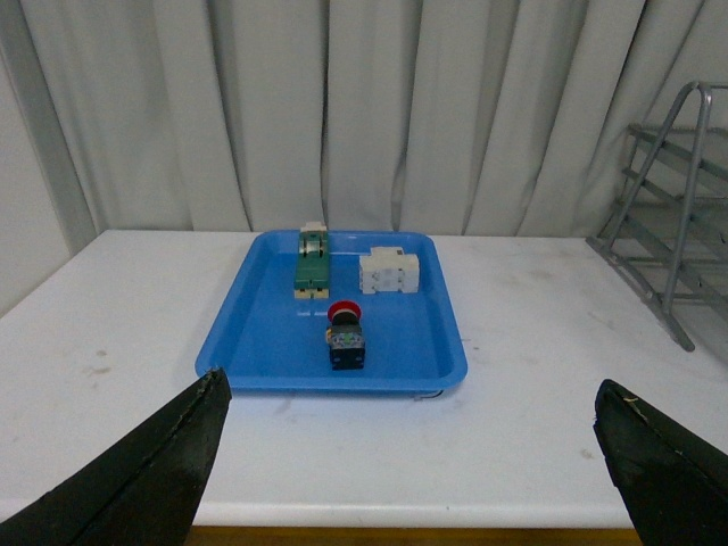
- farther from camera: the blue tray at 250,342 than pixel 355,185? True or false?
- False
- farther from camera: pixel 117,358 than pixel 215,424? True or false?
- True
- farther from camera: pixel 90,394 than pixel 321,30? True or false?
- False
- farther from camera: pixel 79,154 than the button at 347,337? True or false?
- True
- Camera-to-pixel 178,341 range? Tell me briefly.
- Pixel 178,341 sits about 51.4 cm away.
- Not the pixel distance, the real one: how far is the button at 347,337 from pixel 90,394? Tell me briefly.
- Best guess: 26.0 cm.
